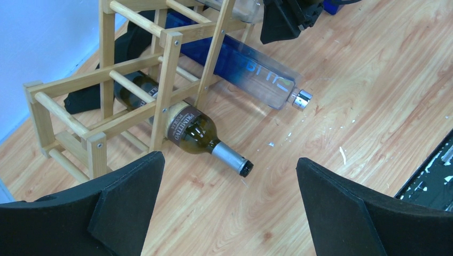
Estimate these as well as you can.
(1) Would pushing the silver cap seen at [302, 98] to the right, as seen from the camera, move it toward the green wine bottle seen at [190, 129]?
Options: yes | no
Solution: no
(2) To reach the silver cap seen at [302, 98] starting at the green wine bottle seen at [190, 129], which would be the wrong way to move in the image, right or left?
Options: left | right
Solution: left
